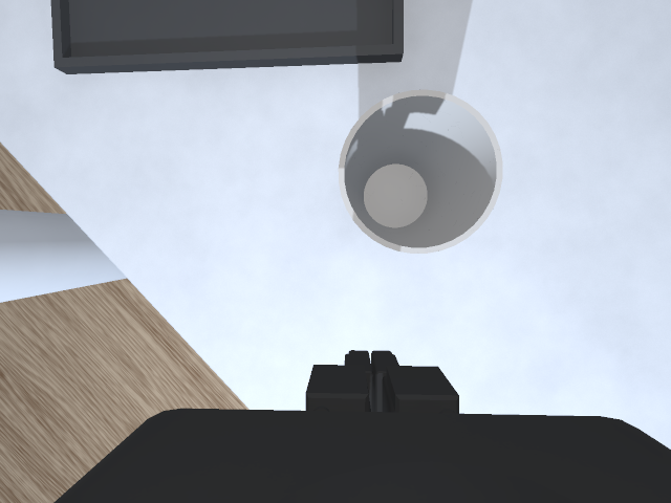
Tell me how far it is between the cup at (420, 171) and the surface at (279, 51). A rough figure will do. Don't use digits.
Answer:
one hundred forty-five millimetres
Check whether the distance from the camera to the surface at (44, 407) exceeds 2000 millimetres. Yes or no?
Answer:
no
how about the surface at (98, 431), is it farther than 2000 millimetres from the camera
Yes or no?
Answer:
no
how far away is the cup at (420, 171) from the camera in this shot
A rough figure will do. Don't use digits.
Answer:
two hundred fifty-seven millimetres
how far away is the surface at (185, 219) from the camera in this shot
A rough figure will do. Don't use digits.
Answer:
two hundred eighty-two millimetres
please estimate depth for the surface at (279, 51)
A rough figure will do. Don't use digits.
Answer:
two hundred fifty-eight millimetres
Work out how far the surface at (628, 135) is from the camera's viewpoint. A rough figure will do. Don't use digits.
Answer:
two hundred fifty-six millimetres
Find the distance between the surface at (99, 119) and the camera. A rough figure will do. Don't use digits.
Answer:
two hundred eighty-two millimetres
